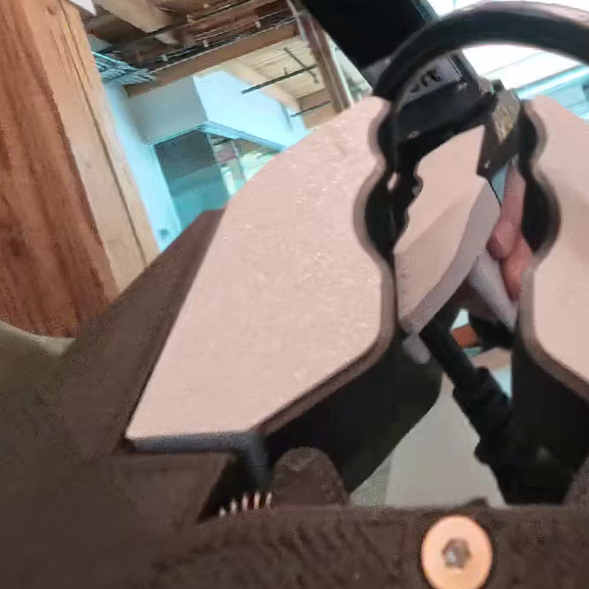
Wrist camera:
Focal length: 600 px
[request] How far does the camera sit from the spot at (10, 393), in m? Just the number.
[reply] 0.445
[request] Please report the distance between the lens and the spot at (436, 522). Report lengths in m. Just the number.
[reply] 0.057
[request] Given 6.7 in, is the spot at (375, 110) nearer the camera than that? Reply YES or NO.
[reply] YES.
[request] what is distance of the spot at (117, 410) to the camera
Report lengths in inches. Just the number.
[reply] 3.1
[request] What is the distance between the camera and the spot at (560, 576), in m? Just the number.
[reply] 0.052
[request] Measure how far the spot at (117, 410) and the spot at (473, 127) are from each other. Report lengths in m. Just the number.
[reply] 0.178
